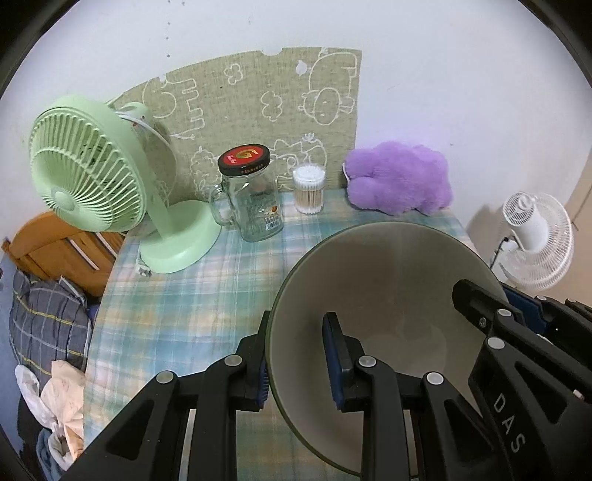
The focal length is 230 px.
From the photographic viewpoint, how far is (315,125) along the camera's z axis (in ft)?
1.144

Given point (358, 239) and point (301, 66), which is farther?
point (301, 66)

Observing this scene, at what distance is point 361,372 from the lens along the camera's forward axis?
7.4cm

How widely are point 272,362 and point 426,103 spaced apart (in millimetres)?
468

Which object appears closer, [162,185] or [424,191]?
[424,191]

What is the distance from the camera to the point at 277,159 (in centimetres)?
39.8

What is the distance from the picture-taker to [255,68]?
256 mm

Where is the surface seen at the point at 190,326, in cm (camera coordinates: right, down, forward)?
(-15.0, 9.6, 28.1)

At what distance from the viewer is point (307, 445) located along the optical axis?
6.3cm

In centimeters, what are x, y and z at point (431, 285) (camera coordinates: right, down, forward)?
(8.7, 1.8, 13.0)

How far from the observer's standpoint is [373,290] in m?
0.142

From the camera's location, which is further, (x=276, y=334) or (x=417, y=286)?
(x=417, y=286)

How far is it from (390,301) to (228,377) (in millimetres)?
115

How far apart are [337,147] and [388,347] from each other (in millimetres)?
362

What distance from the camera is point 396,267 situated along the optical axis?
0.136 metres

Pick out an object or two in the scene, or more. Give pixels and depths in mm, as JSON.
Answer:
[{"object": "plaid counter", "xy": [192, 296], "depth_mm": 310}]

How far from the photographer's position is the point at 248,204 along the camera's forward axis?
30.3 centimetres

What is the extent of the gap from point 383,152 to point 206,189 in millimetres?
352
